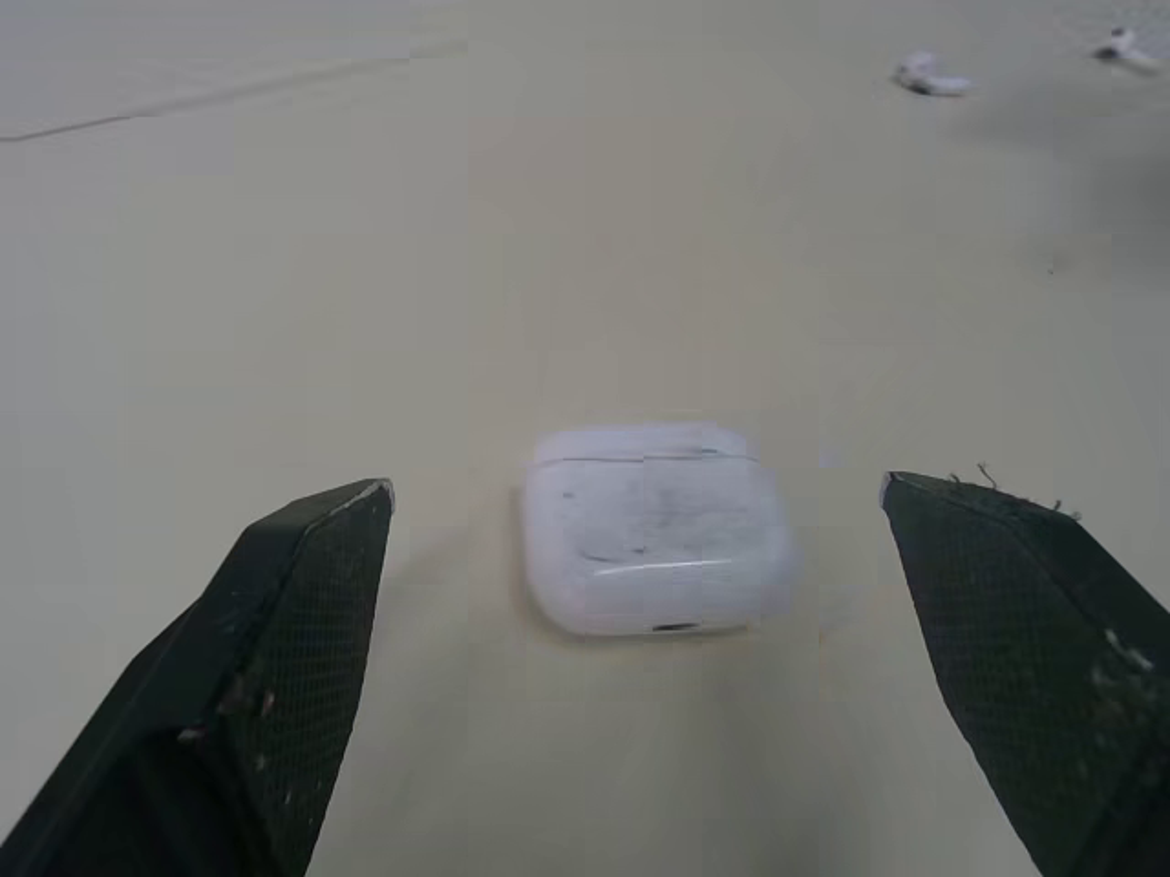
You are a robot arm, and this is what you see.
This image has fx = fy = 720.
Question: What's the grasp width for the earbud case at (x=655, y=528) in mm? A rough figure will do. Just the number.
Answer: 50

